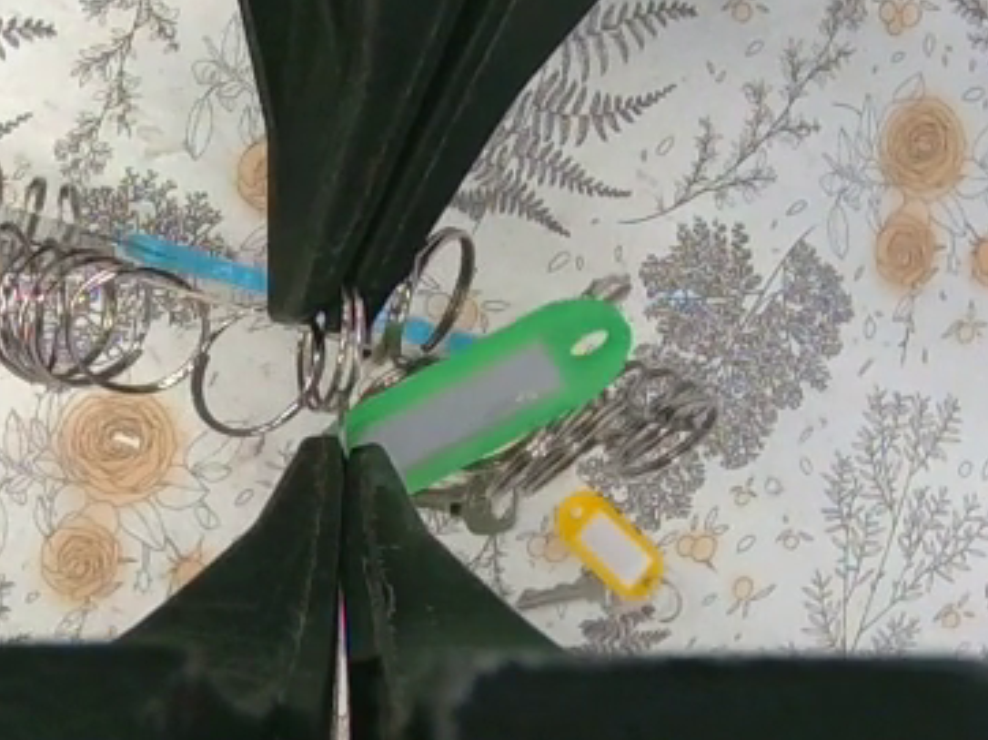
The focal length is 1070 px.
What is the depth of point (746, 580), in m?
0.414
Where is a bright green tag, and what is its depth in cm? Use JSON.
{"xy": [492, 391], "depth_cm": 15.3}
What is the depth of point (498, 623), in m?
0.085
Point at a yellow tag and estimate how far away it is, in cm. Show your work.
Location: (607, 542)
Edges: (561, 500), (654, 588)
Apparent size = sqrt((654 - 561)**2 + (588 - 500)**2) = 128 px
Actual size ~ 5.0 cm
Depth = focal length * actual size / apparent size = 1070 * 5.0 / 128 = 41.8 cm
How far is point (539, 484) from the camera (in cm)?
39.4
